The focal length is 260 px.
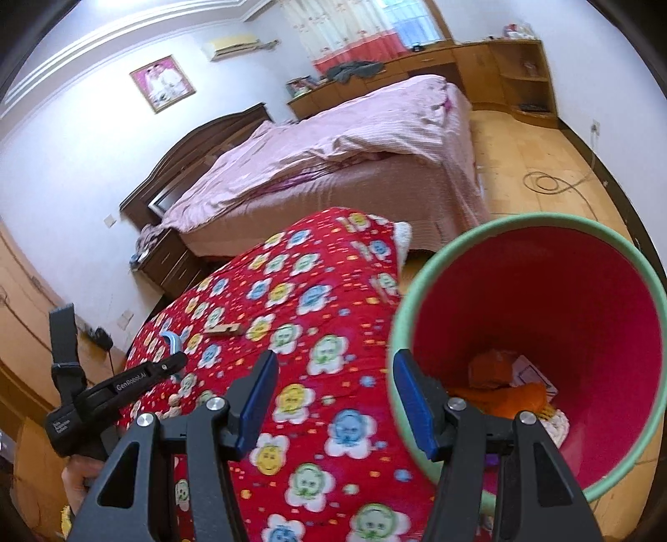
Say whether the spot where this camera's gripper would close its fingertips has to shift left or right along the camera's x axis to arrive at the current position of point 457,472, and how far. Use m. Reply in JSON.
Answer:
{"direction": "right", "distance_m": 0.030}

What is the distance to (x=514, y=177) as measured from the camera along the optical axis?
1061mm

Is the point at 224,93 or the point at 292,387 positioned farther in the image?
the point at 224,93

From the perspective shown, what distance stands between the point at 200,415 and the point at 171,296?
79.70 inches

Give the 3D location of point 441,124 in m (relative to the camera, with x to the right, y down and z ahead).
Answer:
(0.362, -0.560, 0.677)

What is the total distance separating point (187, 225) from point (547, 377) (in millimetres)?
1948

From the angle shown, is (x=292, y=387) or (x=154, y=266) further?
(x=154, y=266)

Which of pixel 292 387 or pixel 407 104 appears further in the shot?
pixel 407 104

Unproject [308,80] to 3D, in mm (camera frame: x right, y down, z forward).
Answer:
(-367, -2934, 2683)

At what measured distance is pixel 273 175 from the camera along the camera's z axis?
975 millimetres

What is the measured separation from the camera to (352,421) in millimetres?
165

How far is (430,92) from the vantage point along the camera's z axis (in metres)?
1.000

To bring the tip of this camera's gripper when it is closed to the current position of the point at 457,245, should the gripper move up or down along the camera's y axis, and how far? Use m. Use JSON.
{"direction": "up", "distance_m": 0.074}

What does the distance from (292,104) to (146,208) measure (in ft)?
8.079

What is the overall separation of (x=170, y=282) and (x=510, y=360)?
2.037 meters

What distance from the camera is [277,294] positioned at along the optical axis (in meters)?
0.308

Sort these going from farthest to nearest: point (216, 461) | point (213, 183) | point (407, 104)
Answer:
point (213, 183) > point (407, 104) > point (216, 461)

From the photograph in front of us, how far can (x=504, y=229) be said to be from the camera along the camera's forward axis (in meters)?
0.192

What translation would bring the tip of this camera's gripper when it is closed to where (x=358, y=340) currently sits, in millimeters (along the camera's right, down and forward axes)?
(19, 4, 76)

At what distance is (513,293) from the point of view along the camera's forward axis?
0.231m

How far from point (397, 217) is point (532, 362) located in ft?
2.037

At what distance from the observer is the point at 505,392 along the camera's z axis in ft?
0.903

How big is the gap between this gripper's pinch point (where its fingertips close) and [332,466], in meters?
0.088

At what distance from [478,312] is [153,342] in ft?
1.828

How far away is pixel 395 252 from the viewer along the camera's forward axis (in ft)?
1.400

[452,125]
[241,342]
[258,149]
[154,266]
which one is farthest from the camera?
[258,149]

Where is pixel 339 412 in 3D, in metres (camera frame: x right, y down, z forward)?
(0.004, 0.091, 0.174)
